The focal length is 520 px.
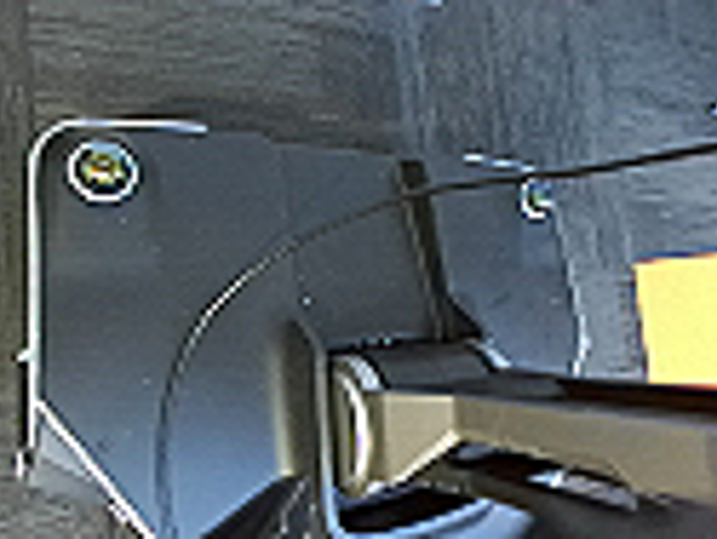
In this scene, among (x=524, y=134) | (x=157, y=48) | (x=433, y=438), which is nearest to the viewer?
(x=433, y=438)

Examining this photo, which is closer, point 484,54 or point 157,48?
point 157,48

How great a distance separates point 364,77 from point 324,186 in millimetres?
433

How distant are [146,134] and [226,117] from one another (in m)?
0.359

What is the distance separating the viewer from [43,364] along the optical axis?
16.72 inches

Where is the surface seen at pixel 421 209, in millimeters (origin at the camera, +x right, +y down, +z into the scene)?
(83, -79, 678)

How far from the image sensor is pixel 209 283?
1.654ft

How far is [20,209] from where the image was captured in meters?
0.696

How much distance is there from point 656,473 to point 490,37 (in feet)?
3.569

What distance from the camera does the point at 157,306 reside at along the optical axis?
476mm

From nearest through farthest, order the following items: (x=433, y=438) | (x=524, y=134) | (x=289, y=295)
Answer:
(x=433, y=438) < (x=289, y=295) < (x=524, y=134)

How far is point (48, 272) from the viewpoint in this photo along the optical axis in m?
0.444

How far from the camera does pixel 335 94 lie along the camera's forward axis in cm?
95.7

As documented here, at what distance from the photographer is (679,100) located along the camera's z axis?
1.390 meters

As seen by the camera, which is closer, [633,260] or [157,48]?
[157,48]

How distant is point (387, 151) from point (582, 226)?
51.8 cm

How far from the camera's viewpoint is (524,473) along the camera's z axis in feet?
1.165

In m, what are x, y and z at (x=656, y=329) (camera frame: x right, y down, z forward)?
(0.720, 0.146, 1.216)

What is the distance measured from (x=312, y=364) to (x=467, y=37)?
2.973 ft

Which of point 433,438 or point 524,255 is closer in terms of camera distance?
point 433,438

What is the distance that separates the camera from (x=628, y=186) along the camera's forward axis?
1.264 metres

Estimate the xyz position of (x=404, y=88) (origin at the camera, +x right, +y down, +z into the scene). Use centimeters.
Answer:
(9.2, -36.0, 103.1)

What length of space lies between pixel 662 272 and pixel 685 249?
0.152 metres
